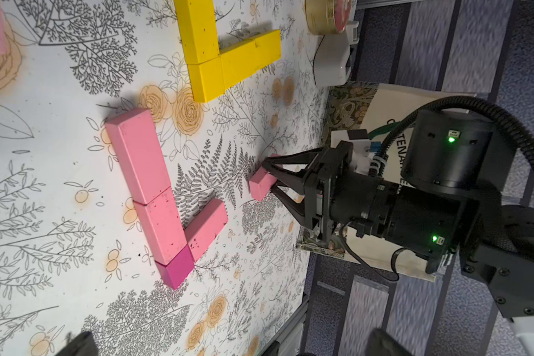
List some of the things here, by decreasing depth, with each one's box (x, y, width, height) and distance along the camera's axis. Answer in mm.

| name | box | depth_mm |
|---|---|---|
| yellow block | [221, 30, 60, 58] | 271 |
| magenta block | [156, 246, 39, 43] | 246 |
| yellow block | [187, 57, 39, 45] | 235 |

